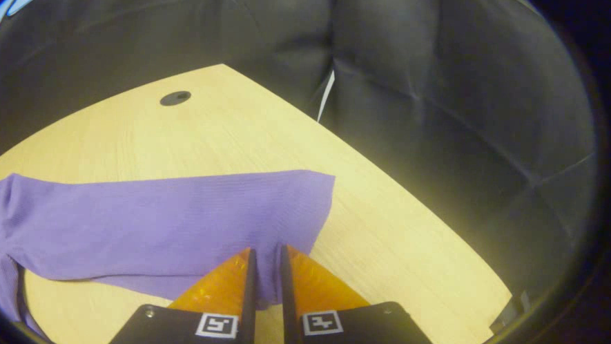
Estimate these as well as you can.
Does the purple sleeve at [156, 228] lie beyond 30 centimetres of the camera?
Nope
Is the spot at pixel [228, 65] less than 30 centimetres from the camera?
Nope
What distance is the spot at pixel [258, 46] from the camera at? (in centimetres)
46 centimetres
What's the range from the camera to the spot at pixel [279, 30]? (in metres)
0.45 metres
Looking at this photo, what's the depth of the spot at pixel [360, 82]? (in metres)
0.50 metres
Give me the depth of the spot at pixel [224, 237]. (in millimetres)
161 millimetres
